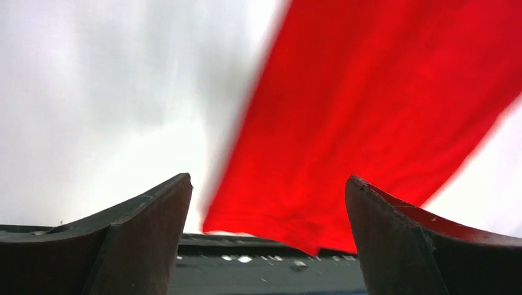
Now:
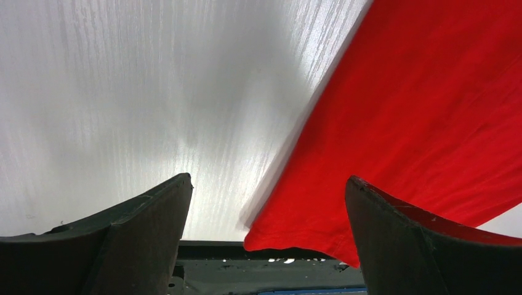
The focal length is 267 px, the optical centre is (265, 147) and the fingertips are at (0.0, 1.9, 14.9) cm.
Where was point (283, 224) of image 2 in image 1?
[237, 205]
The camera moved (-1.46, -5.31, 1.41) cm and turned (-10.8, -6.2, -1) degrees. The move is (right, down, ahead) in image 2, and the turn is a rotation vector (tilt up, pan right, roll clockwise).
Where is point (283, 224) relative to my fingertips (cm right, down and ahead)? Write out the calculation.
Same point in image 1: (237, 205)
Lens distortion: small
Corrected for the turn = (237, 205) rotated by (10.8, 6.2, 1) degrees = (266, 153)
Disparity in y = 153 - 224 = -71 px
Pixels from centre = 153 - 147 = 6 px
Depth = (focal length * move down - pixels from centre * move ahead) / disparity = (267 * (-5.31) - 6 * 1.41) / (-71) = (-1417.77 - 8.46) / (-71) = -1426.23 / (-71) = 20.1 cm
Right of the camera = (x - centre x) * depth / focal length = (283 - 265) * 20.1 / 267 = 1.4 cm
Down from the camera = (y - centre y) * depth / focal length = (224 - 147) * 20.1 / 267 = 5.8 cm
From the fingertips = (right, down, depth) - fingertips = (1.4, 5.8, 20.1) - (0.0, 1.9, 14.9) = (1.4, 3.9, 5.2) cm
Is that point where the fingertips would close? no
